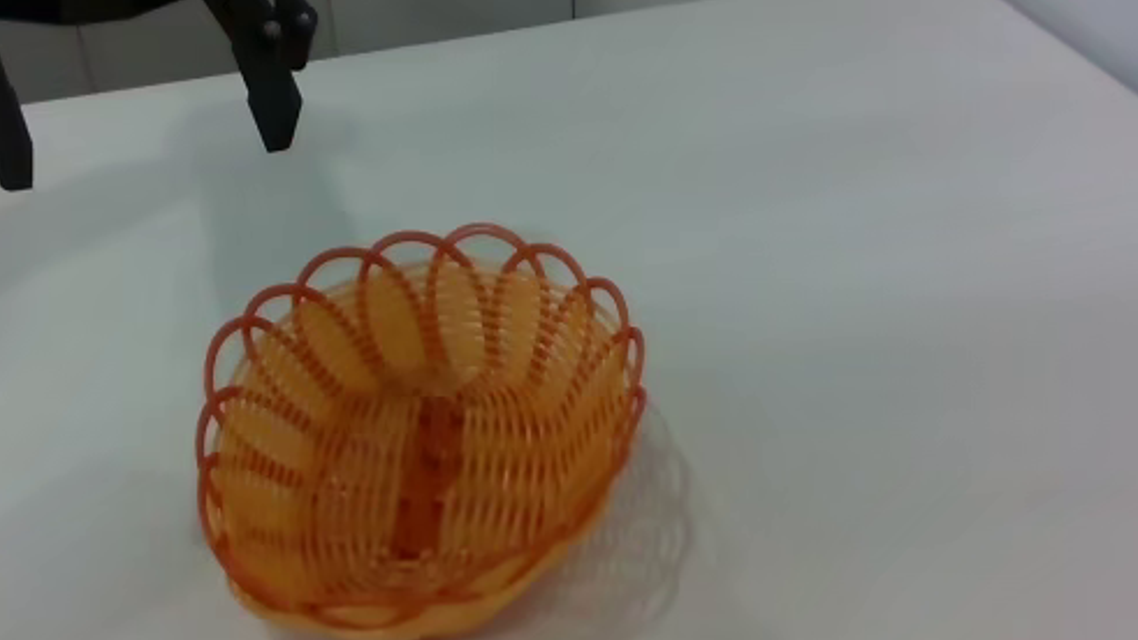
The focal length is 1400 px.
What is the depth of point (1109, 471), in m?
0.46
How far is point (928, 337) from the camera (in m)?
0.52
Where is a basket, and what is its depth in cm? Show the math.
Location: (416, 434)
Edges: (198, 437), (631, 437)
Size in the image = 631 - 198 = 433 px
Real size ~ 15.5 cm
Distance = focal length * real size / size in the image = 1400 * 15.5 / 433 = 50.1 cm
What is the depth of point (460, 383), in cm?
49.7
